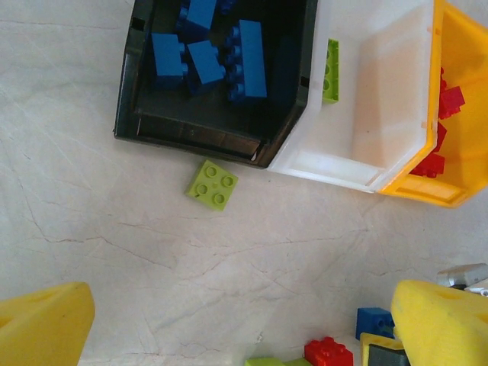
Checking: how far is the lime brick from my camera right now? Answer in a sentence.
By my estimate, the lime brick is 241 mm from the camera.

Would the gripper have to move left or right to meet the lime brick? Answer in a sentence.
To bring the tool in line with the lime brick, nudge it left.

